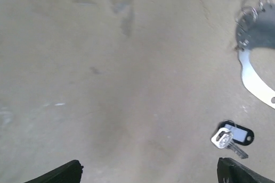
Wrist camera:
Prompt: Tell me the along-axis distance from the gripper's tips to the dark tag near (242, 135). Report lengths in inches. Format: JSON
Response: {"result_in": 3.8}

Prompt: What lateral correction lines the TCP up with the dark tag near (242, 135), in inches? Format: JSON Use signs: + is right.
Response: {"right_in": 4.1}

